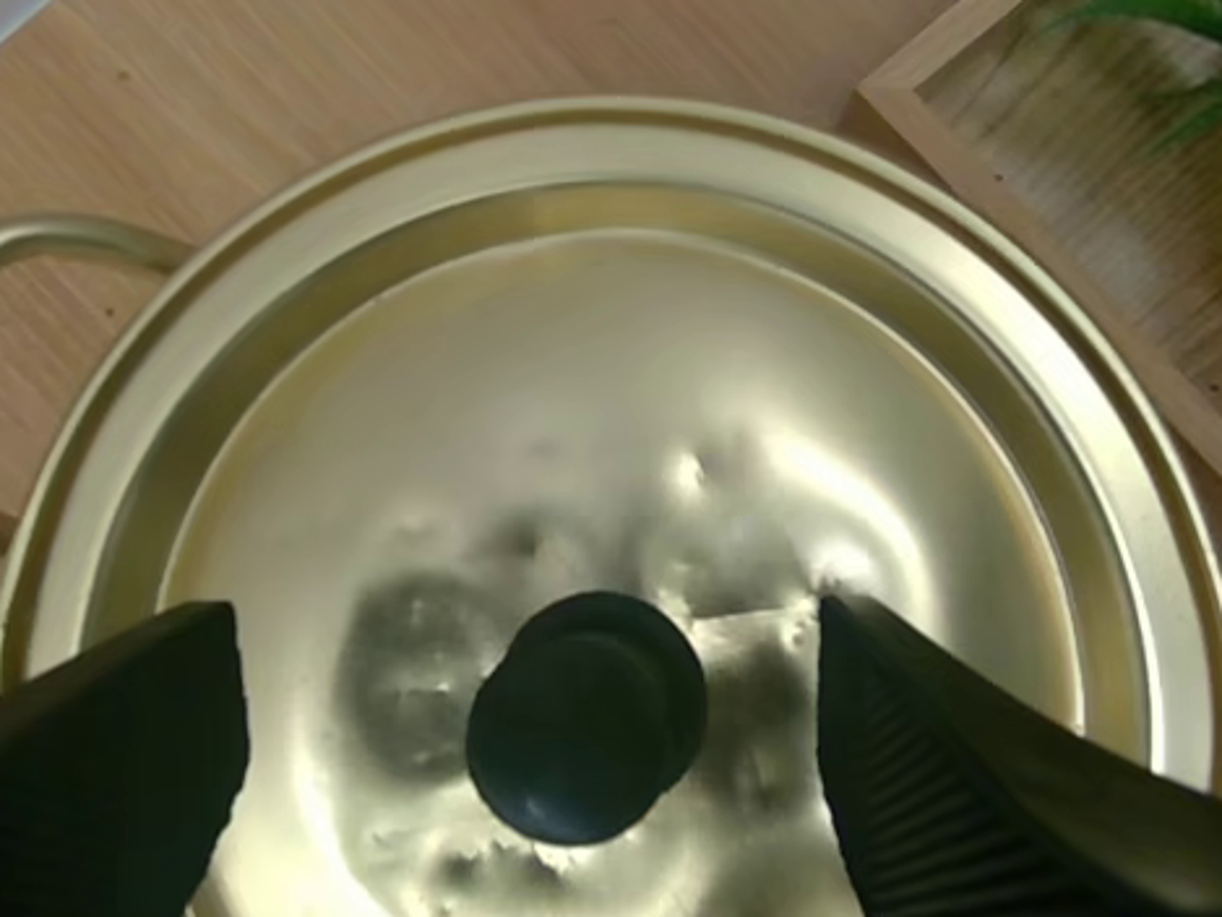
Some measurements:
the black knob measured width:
2.3 centimeters.
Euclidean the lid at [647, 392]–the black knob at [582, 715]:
5.0 centimeters.
